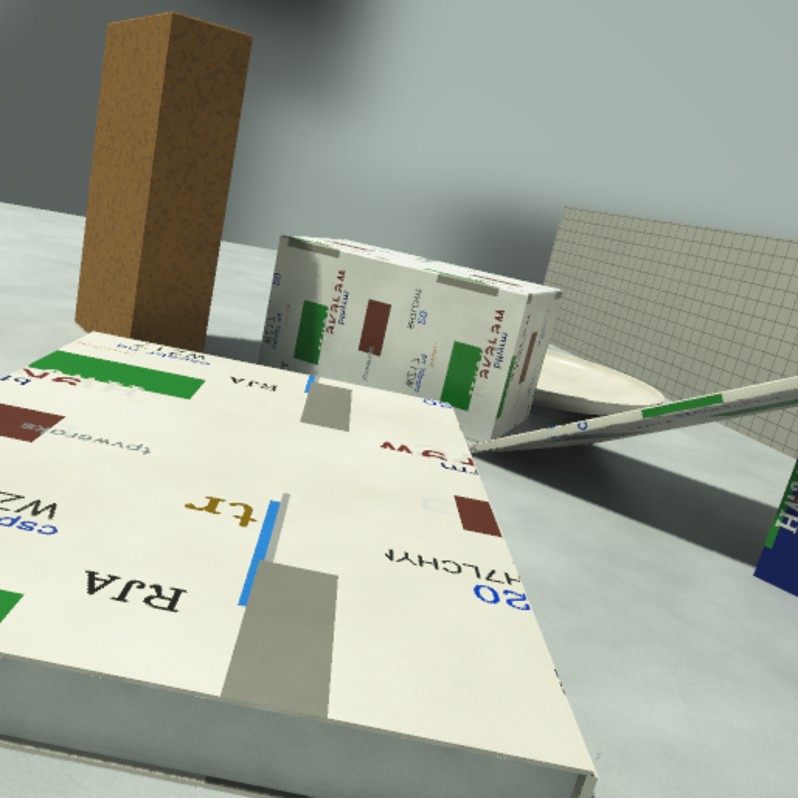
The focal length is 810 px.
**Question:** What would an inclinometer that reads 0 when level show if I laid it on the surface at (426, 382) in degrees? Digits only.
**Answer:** 90

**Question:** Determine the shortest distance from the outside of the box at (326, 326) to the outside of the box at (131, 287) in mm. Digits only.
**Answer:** 37

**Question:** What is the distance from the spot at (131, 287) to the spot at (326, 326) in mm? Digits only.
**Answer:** 101

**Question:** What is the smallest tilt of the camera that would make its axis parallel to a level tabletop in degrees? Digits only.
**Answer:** 13

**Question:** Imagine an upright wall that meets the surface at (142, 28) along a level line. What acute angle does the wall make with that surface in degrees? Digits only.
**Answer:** 0

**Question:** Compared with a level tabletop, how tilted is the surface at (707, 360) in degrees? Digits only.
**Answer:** 90

